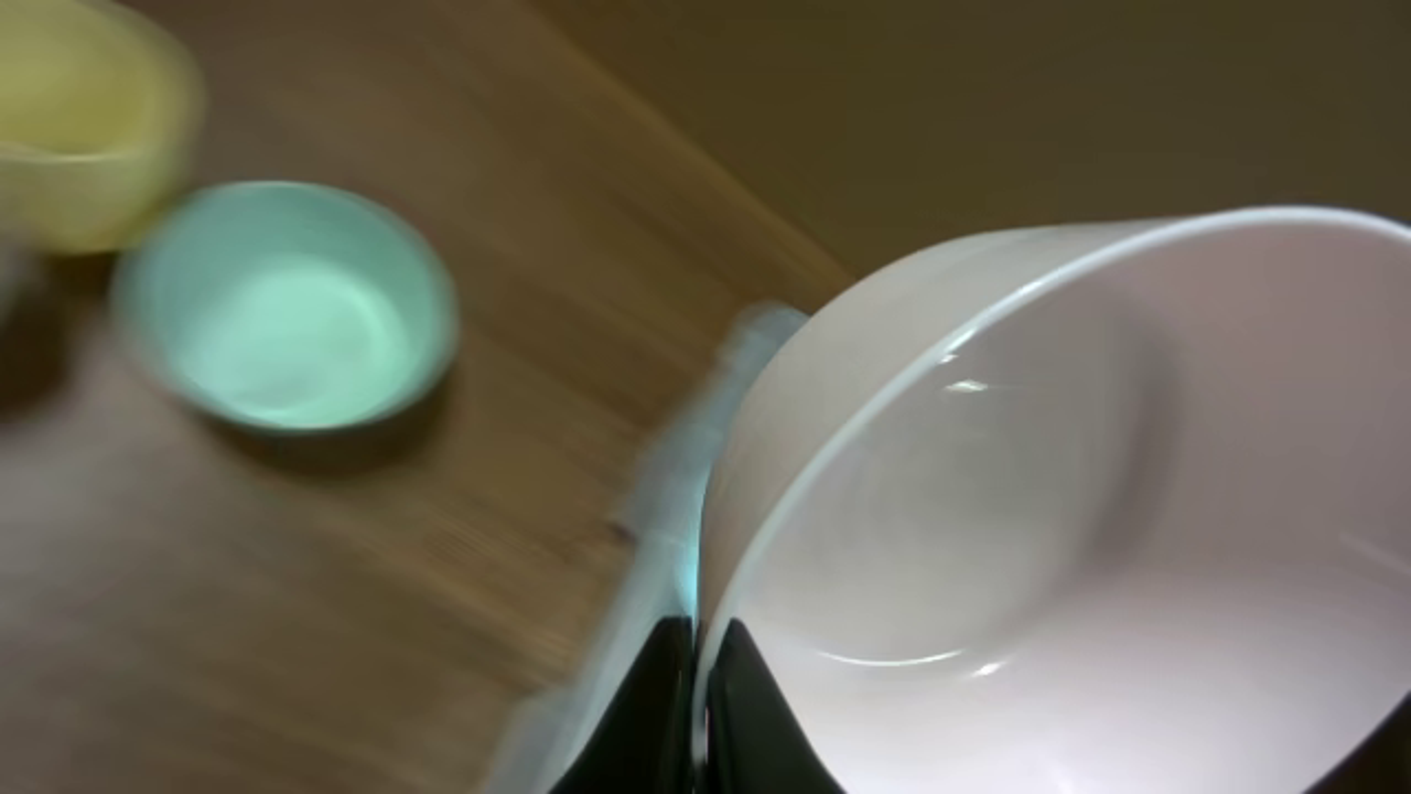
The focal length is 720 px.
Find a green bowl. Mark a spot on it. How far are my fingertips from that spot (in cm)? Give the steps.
Where the fingertips would meet: at (700, 652), depth ≈ 9.5 cm
Green bowl: at (287, 298), depth ≈ 35.0 cm
Ahead = object depth - fingertip depth = 35.0 - 9.5 = 25.5 cm
Right of the fingertips ≈ -20.6 cm
Down from the fingertips ≈ -8.3 cm
Straight-line distance = sqrt(ahead^2 + right^2 + down^2) = sqrt(25.5^2 + (-20.6)^2 + (-8.3)^2) = 33.8 cm
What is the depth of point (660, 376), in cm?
45.3
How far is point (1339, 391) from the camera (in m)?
0.11
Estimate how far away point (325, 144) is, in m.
0.39
